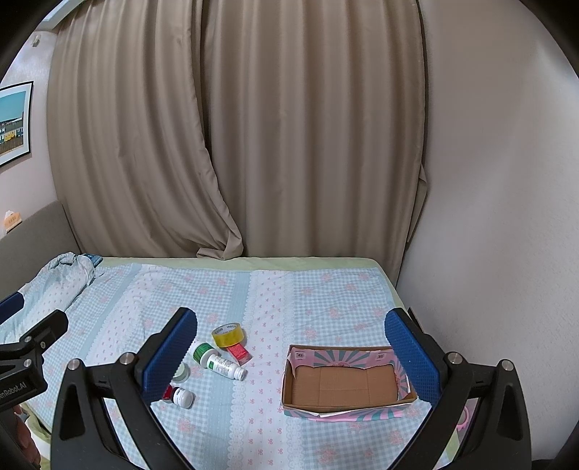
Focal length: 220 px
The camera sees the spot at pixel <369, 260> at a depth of 96.2 cm.
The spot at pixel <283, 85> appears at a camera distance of 73.4 cm.
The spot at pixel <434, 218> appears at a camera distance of 80.0 cm.
